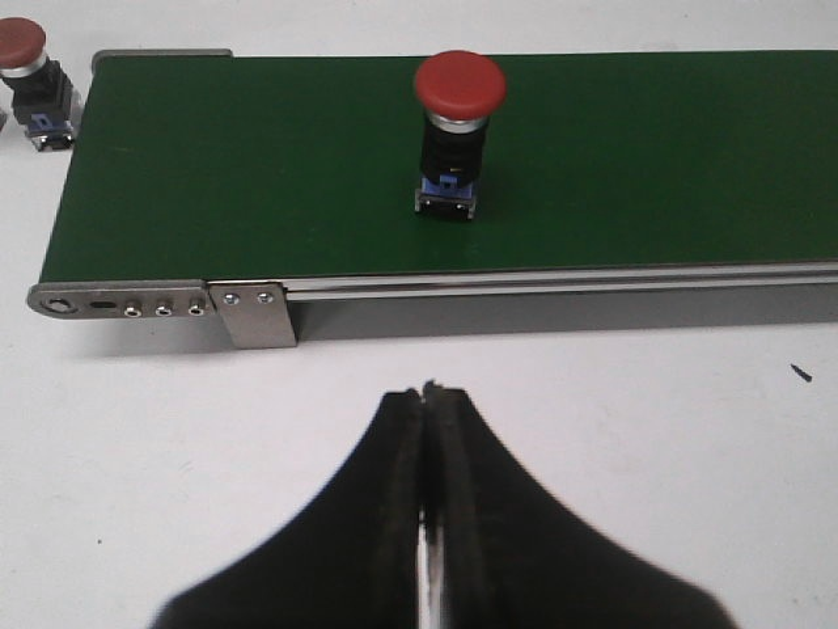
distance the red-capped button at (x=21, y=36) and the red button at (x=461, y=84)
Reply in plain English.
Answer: The 3D distance between the red-capped button at (x=21, y=36) and the red button at (x=461, y=84) comes to 27.0 cm.
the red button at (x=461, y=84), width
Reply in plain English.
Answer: The width across the red button at (x=461, y=84) works out to 3.8 cm.
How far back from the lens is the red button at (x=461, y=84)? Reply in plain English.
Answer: The red button at (x=461, y=84) sits 27.2 cm from the camera.
